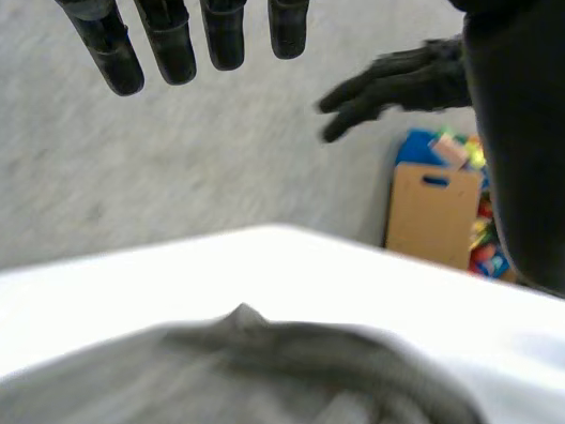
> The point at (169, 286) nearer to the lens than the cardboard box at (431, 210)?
Yes.
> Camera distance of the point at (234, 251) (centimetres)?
Roughly 79.9 centimetres.
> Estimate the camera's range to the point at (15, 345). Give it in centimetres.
Roughly 43.0 centimetres.
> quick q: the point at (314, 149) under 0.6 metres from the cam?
No.
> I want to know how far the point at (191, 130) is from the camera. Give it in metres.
Roughly 0.808 metres.
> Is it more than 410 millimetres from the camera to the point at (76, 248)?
Yes.
